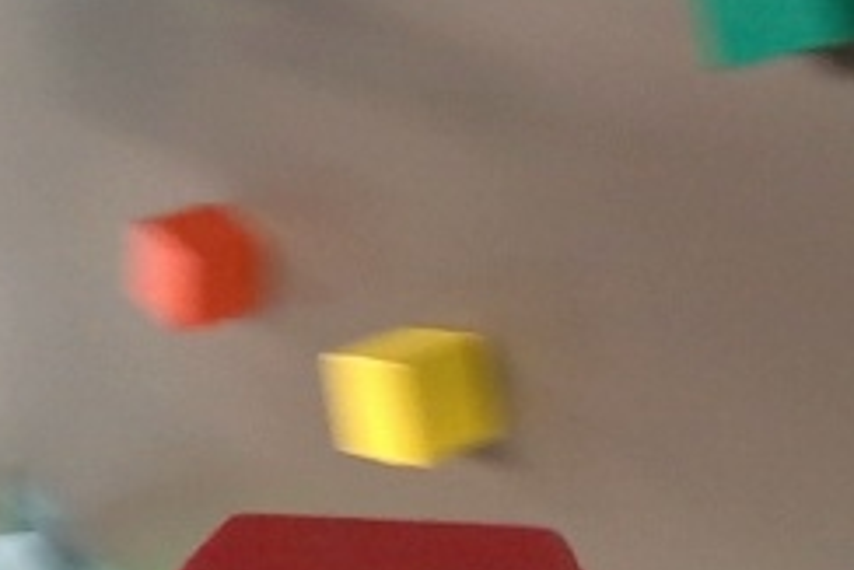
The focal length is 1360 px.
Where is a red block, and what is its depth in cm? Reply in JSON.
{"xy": [190, 260], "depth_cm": 73.2}
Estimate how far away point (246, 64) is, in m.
0.718
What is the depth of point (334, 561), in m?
0.161
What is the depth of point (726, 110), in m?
0.486
